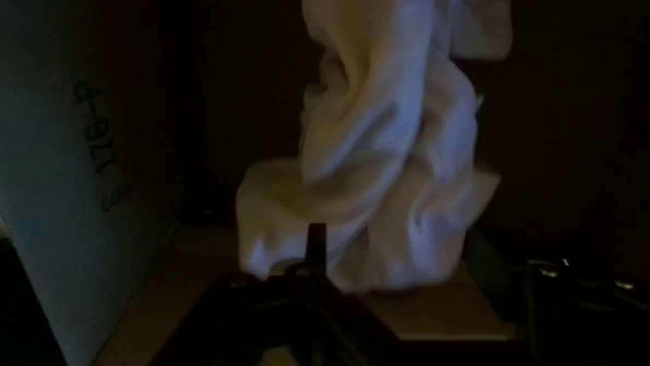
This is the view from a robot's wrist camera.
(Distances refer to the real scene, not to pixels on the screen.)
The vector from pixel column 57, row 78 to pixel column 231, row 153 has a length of 22.5 cm.
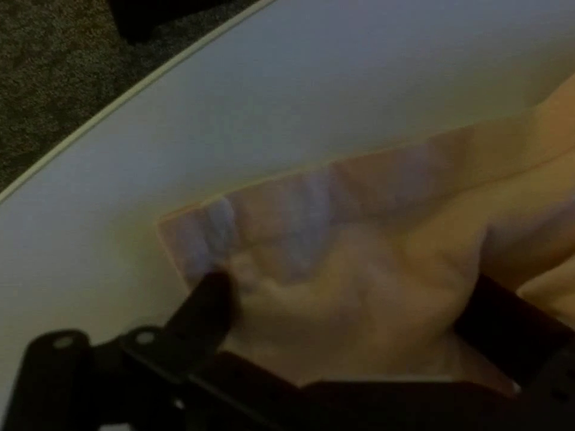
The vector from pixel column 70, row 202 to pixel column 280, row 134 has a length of 7.5 cm.
